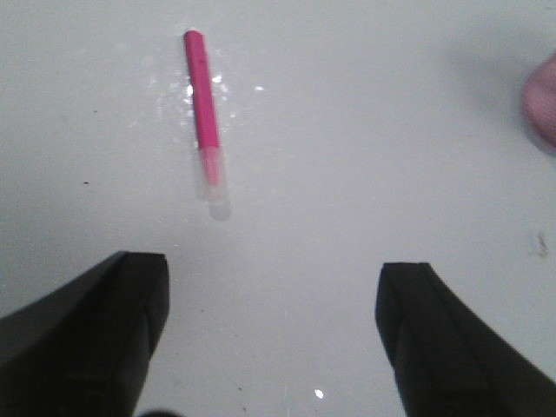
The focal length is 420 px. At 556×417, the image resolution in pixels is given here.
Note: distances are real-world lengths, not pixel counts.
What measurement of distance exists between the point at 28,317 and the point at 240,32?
299 millimetres

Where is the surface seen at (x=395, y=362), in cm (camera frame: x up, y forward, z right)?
(-3.8, 9.4, 2.6)

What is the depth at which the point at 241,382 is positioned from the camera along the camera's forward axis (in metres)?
0.268

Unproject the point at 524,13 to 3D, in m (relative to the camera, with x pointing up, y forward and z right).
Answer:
(0.143, 0.350, 0.200)

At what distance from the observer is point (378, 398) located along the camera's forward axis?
268mm

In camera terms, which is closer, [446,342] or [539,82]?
[446,342]

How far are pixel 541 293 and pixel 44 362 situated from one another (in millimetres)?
309

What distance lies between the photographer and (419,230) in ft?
0.976

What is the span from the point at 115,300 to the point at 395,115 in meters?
0.272

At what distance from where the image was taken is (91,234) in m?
0.291

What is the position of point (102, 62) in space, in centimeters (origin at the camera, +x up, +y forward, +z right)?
(9.7, 32.8, -13.4)

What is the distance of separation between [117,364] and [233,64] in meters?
0.285

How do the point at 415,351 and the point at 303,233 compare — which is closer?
the point at 415,351

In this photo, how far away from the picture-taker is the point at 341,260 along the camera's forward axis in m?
0.290

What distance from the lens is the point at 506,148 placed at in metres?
0.316

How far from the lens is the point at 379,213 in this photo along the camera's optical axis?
300mm

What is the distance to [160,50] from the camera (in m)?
0.332

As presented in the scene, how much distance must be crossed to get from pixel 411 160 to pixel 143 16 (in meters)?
0.236

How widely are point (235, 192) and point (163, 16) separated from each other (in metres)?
0.157

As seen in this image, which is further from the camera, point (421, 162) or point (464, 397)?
point (421, 162)

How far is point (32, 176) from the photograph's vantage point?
0.988 feet

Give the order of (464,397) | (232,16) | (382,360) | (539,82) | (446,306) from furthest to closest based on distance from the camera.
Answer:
(232,16), (539,82), (382,360), (446,306), (464,397)

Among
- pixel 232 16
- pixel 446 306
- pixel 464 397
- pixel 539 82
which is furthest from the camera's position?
pixel 232 16
